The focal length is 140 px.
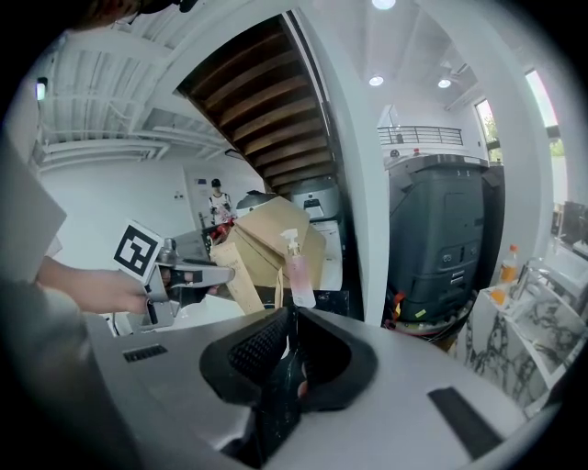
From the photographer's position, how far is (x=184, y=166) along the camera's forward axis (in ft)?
6.83

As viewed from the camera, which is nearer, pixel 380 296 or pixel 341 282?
pixel 380 296

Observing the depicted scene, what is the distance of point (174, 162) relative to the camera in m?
1.89

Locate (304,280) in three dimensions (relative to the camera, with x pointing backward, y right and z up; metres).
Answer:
(-0.409, 0.029, -0.133)

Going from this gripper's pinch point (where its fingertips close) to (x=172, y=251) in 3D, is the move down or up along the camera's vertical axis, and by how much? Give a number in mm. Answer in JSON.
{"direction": "up", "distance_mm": 28}

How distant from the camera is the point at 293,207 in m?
0.89

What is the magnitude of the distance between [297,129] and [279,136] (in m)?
0.25

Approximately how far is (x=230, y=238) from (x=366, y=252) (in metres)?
0.69

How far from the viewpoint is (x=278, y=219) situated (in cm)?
64.2

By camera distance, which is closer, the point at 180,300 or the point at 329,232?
the point at 180,300

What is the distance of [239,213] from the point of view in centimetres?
158.5

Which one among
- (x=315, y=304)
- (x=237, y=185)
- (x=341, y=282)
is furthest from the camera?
(x=237, y=185)

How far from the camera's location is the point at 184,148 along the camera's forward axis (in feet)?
6.52

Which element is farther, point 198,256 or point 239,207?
point 239,207

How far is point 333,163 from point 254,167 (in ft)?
4.33

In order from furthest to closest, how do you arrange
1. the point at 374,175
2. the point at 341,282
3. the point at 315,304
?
the point at 341,282 → the point at 374,175 → the point at 315,304

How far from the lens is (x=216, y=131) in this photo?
192.0 centimetres

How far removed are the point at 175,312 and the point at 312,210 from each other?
4.541ft

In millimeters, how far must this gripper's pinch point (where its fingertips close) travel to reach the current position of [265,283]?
526

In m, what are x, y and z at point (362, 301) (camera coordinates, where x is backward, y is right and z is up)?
(-0.981, 0.537, -0.515)

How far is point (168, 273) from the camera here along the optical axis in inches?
6.42

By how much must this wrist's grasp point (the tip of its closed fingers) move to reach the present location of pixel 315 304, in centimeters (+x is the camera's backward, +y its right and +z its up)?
(-33.2, 7.7, -17.5)

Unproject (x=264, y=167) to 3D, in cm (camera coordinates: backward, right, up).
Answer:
(-227.5, -54.7, 123.4)

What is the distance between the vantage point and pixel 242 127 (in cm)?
150.1

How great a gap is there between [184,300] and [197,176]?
311.7 cm

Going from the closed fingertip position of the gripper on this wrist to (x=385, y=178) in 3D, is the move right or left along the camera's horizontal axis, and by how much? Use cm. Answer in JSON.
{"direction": "right", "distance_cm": 38.7}

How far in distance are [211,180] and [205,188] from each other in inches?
10.96
